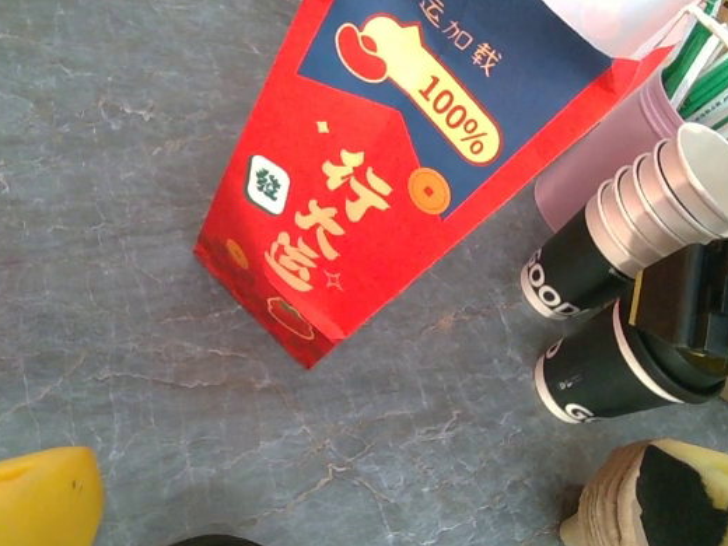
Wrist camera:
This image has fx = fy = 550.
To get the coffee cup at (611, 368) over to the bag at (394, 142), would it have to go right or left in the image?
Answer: left
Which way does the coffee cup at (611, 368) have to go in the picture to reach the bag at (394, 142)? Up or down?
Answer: up
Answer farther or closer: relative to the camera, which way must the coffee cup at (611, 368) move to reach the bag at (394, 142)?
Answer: closer
